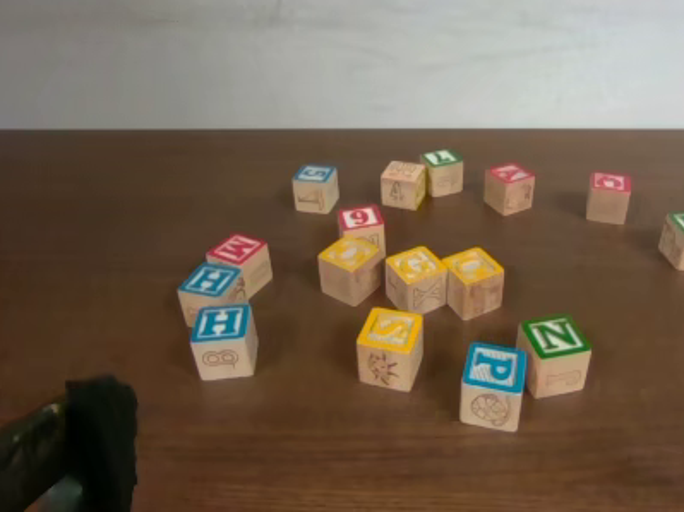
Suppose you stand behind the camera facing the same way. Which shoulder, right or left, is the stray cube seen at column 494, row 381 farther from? left
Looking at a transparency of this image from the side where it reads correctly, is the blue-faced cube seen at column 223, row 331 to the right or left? left
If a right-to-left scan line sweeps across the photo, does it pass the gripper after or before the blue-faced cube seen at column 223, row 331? before
